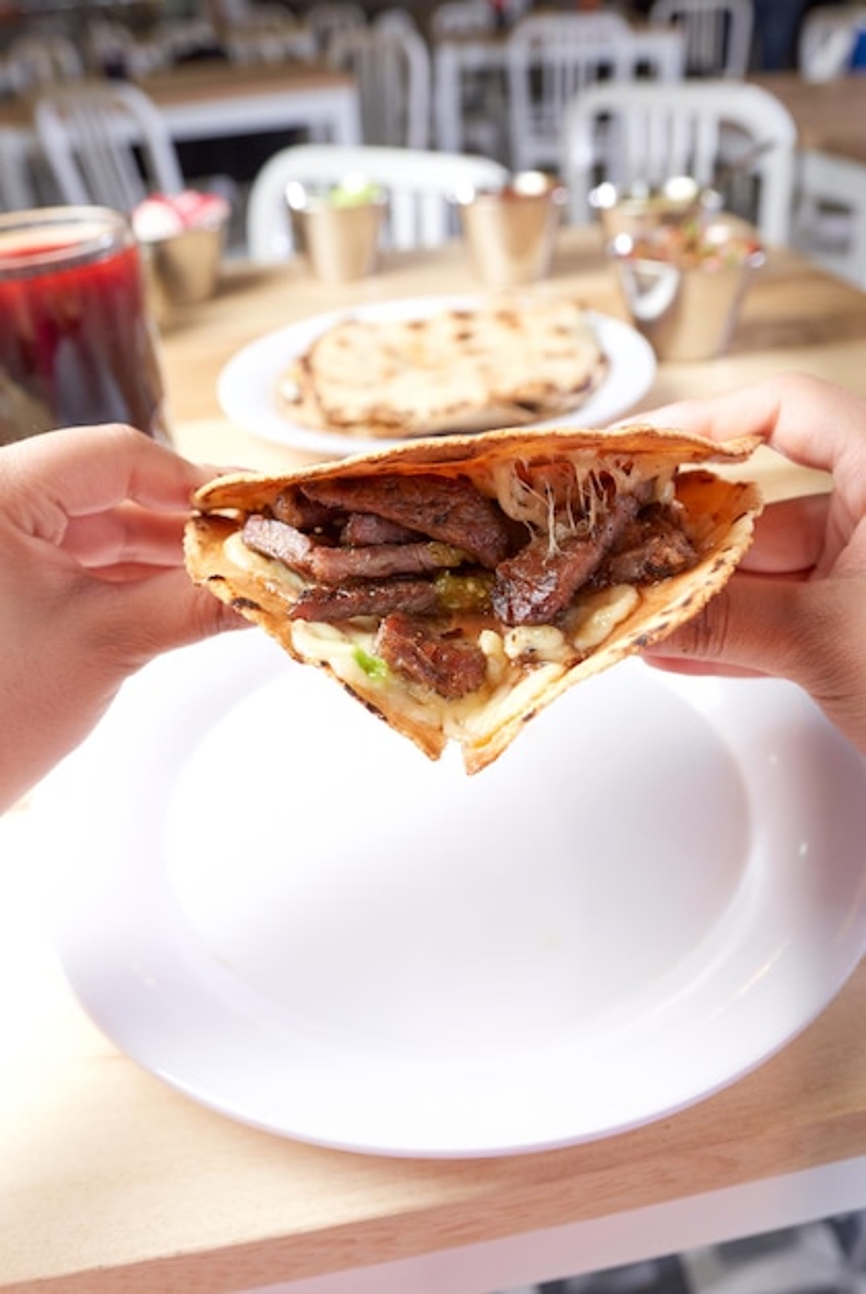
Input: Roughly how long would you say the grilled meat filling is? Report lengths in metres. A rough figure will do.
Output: About 0.13 m
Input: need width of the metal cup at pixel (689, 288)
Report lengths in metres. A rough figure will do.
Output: About 0.07 m
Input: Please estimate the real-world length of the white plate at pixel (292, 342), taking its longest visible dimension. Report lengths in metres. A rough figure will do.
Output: About 0.19 m
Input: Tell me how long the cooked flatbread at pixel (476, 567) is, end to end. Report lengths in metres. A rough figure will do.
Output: About 0.16 m
